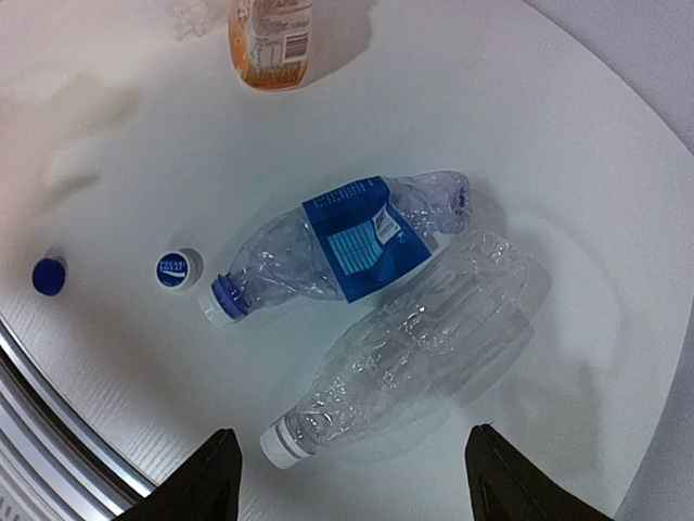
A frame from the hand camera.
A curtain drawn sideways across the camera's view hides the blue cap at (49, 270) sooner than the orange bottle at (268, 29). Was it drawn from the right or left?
Left.
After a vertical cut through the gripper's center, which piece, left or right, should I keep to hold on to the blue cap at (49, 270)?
Left.
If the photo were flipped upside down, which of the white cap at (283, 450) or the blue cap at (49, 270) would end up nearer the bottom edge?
The blue cap.
